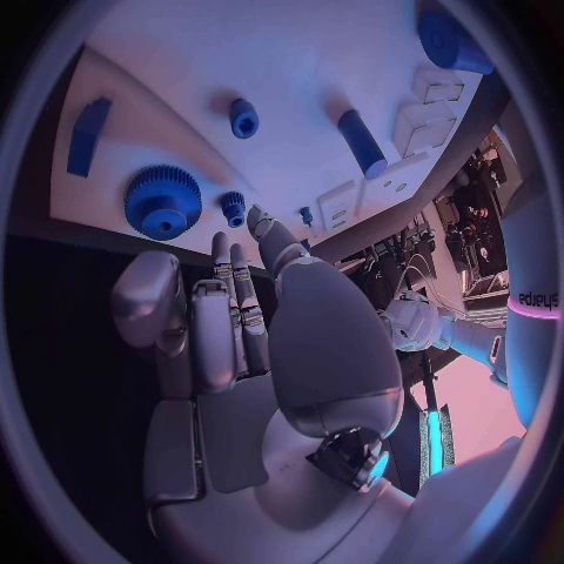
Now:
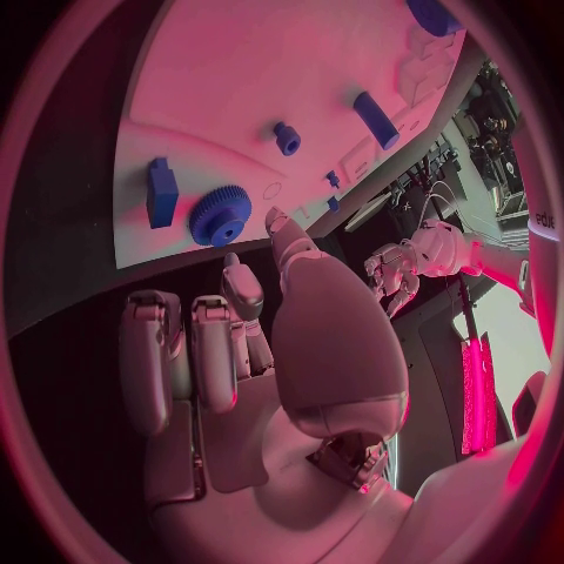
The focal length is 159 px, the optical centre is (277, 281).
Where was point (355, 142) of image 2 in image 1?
[336, 183]
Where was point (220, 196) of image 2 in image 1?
[161, 175]
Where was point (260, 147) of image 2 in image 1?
[214, 123]
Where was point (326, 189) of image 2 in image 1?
[298, 226]
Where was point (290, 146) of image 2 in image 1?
[244, 125]
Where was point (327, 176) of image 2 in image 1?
[300, 211]
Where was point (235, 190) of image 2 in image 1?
[182, 176]
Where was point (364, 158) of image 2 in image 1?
[344, 205]
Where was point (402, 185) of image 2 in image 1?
[377, 253]
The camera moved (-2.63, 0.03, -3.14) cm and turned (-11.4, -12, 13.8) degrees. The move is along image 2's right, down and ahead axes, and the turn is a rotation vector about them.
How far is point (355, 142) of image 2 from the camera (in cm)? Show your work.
Same point in image 1: (336, 183)
Lens distortion: too large to triangulate
Estimated depth ≈ 15.4 cm
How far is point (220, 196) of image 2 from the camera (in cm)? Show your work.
Same point in image 1: (161, 175)
Lens distortion: too large to triangulate
Estimated depth ≈ 11.3 cm
